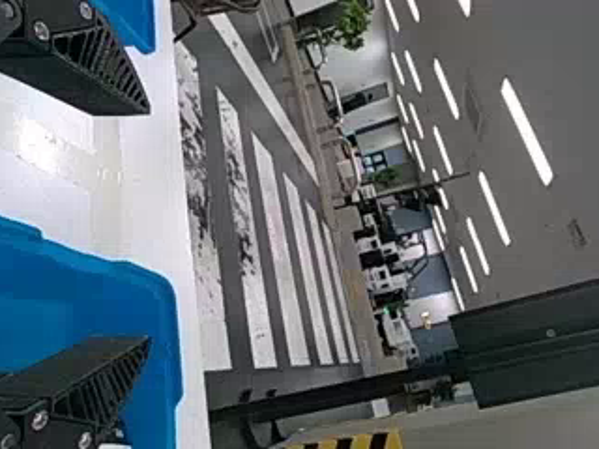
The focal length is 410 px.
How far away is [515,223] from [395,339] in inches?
170.09

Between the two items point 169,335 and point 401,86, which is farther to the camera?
point 401,86

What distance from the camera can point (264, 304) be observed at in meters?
3.069

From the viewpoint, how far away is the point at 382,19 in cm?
729.2

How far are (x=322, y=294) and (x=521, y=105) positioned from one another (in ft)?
10.105

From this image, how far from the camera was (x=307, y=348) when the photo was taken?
379.7cm

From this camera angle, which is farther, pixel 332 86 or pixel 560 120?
pixel 332 86

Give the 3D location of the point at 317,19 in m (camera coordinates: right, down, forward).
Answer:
(0.320, -3.740, 7.364)

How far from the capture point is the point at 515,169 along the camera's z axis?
5.098 meters

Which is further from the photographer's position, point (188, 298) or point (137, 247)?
point (188, 298)

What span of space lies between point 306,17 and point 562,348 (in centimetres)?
738.8

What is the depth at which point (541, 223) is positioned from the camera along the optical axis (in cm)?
476.5

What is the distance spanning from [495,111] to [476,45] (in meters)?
0.870

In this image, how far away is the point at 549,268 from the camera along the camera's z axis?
4877 millimetres

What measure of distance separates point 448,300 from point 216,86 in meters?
7.933

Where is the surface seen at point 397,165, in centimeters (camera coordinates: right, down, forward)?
(200.2, -120.7, 831.9)

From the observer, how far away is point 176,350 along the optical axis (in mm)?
395

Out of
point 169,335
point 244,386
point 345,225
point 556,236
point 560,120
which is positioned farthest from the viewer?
point 345,225

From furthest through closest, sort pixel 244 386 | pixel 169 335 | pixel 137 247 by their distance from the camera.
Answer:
pixel 244 386, pixel 137 247, pixel 169 335

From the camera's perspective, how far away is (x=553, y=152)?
3.960 meters

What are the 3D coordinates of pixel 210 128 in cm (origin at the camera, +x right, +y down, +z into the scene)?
(-65.6, -71.0, 298.2)

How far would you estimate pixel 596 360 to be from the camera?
139.0 cm

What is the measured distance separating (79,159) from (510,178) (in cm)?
584.5
